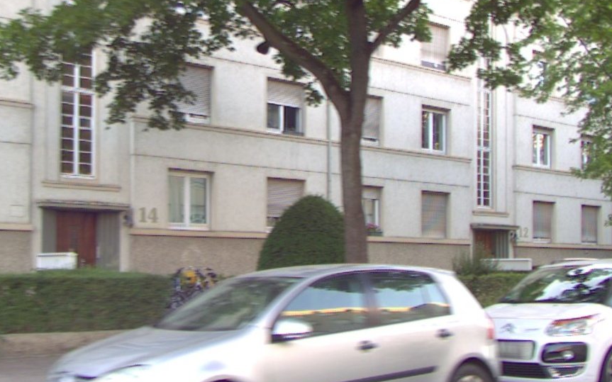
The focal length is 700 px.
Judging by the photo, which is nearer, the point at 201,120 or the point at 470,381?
the point at 470,381

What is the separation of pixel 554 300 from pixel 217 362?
544cm

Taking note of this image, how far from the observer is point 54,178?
57.2 ft

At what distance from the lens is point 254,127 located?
2182cm

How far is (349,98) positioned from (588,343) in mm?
5834

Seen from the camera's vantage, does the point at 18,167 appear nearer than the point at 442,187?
Yes

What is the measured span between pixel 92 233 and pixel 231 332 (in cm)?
1472

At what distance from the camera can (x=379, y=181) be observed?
83.7ft

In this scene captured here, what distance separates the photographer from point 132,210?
18.8 metres

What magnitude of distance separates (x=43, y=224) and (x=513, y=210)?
792 inches

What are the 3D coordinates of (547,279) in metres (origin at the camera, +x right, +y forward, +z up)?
(3.34, 10.68, -1.24)

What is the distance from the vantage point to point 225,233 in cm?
2081

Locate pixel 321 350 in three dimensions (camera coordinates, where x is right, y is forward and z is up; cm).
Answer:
(11, 528, -115)

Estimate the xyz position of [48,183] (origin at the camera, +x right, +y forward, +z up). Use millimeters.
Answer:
(-6662, 17370, 235)

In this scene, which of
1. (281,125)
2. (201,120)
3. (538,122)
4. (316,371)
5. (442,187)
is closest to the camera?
(316,371)

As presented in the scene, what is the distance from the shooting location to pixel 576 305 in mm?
8561

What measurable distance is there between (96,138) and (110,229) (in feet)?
7.96

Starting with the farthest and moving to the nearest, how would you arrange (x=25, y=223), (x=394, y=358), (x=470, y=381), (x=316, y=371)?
(x=25, y=223) > (x=470, y=381) > (x=394, y=358) > (x=316, y=371)

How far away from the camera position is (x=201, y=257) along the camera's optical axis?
66.2ft

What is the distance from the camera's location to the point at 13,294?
982cm

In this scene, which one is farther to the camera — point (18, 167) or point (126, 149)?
point (126, 149)

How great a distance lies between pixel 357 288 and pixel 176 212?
1540cm

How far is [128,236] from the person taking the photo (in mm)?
18713
